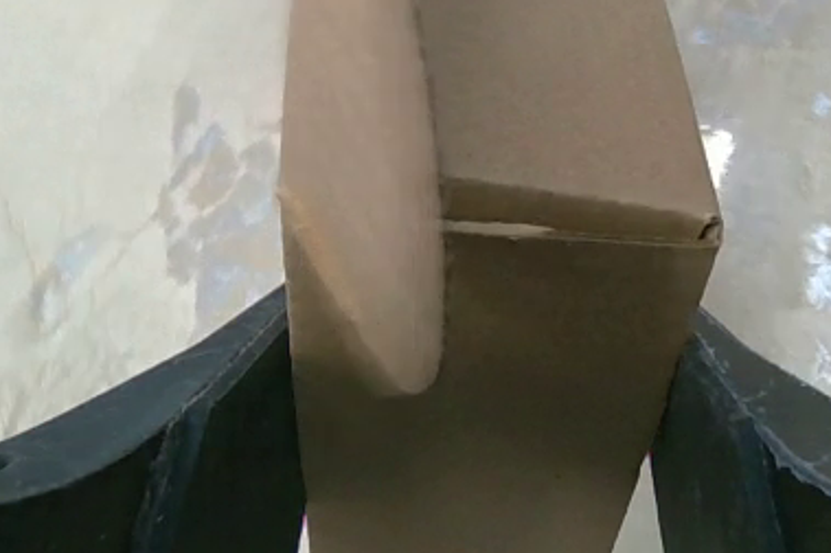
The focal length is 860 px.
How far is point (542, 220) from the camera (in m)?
0.099
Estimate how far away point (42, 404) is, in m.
0.339
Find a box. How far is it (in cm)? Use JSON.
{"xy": [505, 227], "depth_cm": 9.9}
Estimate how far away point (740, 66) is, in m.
0.323
